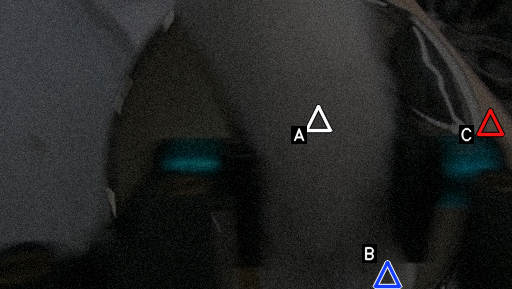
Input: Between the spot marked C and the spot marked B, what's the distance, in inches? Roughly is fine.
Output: Around 10 inches
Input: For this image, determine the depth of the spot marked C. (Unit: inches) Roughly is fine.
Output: Around 12 inches
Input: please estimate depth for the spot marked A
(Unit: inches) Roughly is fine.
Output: Around 3 inches
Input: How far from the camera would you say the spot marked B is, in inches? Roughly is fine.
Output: Around 3 inches
